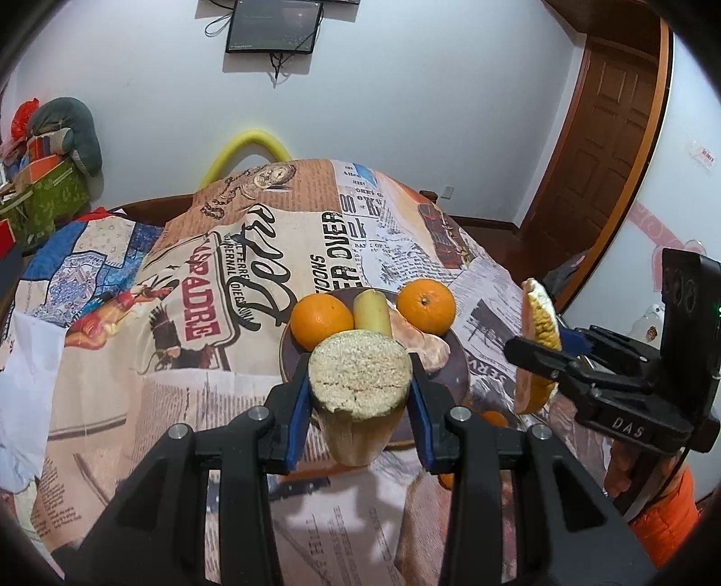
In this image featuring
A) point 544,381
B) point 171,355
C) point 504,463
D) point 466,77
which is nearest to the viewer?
point 504,463

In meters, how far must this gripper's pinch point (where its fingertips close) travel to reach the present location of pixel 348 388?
0.036

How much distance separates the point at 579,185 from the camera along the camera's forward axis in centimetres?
147.1

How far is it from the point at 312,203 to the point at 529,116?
1.978 m

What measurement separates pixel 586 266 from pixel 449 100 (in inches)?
46.63

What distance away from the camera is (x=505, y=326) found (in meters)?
0.375

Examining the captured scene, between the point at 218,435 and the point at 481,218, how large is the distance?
91.85 inches

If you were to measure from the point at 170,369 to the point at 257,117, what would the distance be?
130.8 centimetres

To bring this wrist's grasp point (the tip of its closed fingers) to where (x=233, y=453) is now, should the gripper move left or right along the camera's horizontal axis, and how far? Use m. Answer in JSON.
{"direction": "left", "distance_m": 0.033}

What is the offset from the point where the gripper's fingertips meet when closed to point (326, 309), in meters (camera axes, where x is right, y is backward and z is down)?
(-0.032, -0.125, -0.018)

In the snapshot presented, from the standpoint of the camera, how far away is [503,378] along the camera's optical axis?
11.13 inches

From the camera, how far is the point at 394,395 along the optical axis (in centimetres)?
9.3

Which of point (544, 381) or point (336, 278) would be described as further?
point (336, 278)

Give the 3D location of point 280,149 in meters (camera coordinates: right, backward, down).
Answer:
(-0.407, -1.229, -0.712)

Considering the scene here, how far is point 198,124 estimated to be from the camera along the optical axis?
98.5 cm

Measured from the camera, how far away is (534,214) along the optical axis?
1936 mm

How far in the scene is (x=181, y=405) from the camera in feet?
0.608

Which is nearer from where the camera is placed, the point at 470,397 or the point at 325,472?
the point at 325,472

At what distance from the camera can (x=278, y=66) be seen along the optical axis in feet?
3.051

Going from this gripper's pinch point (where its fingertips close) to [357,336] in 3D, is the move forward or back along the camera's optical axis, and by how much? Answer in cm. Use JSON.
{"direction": "back", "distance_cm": 1.9}

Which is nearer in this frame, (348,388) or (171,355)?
(348,388)

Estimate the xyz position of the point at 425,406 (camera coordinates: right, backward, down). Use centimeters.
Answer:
(2.0, -8.2, 3.7)

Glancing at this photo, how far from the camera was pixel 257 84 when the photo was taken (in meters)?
0.962

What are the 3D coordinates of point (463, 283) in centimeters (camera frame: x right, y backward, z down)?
(16.3, -42.4, -1.2)

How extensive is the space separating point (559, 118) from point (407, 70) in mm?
1392

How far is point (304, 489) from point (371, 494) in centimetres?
5.2

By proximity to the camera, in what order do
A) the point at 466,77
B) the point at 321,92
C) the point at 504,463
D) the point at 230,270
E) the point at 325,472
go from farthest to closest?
the point at 466,77 → the point at 321,92 → the point at 230,270 → the point at 325,472 → the point at 504,463
